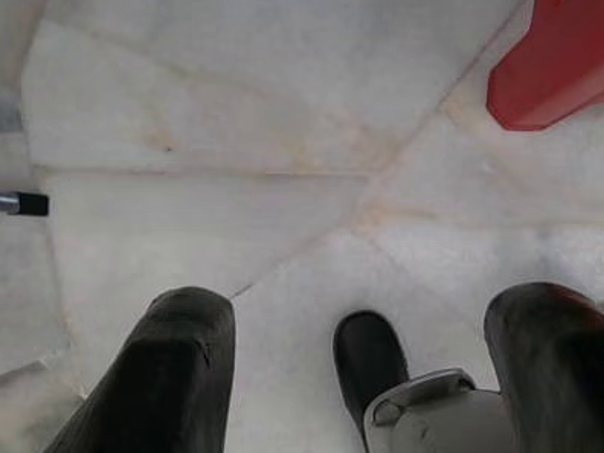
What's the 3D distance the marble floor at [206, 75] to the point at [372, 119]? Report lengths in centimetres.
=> 17.6cm
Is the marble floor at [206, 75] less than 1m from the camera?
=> yep
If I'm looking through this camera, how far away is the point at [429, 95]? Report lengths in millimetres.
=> 646mm
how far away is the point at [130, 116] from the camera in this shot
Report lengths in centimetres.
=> 65.0cm
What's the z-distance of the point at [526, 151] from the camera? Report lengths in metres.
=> 0.641m
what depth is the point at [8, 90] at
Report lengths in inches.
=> 25.7in
